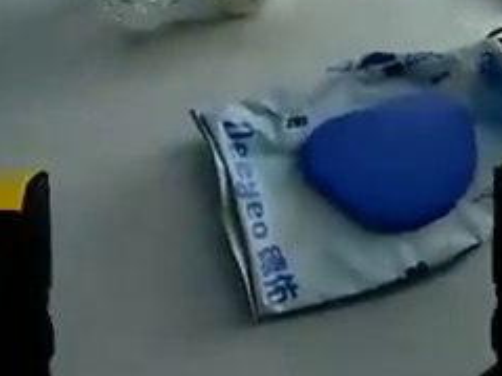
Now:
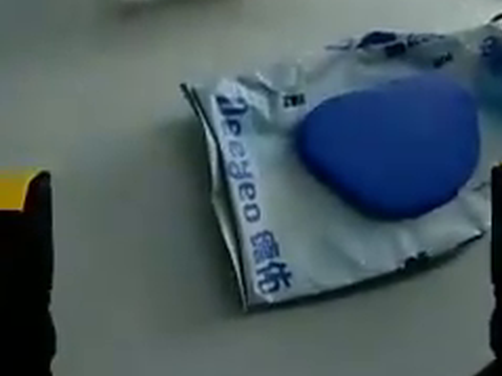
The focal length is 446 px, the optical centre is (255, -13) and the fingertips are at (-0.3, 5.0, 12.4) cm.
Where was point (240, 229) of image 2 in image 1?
[249, 245]
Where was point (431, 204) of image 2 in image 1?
[430, 216]
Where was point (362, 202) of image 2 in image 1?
[364, 216]
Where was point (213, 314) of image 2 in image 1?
[222, 324]
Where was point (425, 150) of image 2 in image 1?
[423, 164]
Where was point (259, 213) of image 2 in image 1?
[266, 229]
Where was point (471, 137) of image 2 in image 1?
[468, 150]
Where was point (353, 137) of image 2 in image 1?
[355, 154]
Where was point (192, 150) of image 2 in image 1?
[201, 173]
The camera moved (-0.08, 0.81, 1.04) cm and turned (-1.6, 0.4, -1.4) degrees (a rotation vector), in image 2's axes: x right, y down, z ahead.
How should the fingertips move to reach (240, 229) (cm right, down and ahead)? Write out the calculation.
Same point in image 1: (249, 245)
Lens distortion: too large to triangulate
Estimated depth ≈ 16.3 cm
Right of the camera ≈ -0.6 cm
Down from the camera ≈ 9.9 cm
From the fingertips = (right, down, depth) − fingertips = (-0.6, 9.9, 16.3) − (-0.3, 5.0, 12.4) = (-0.3, 4.9, 3.9) cm
Would closing now pinch that exact spot? no
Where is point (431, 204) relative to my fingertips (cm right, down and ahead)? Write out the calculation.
Same point in image 1: (430, 216)
Lens distortion: too large to triangulate
Estimated depth ≈ 18.8 cm
Right of the camera ≈ 8.7 cm
Down from the camera ≈ 10.7 cm
From the fingertips = (right, down, depth) − fingertips = (8.7, 10.7, 18.8) − (-0.3, 5.0, 12.4) = (9.0, 5.7, 6.4) cm
Would closing now pinch that exact spot? no
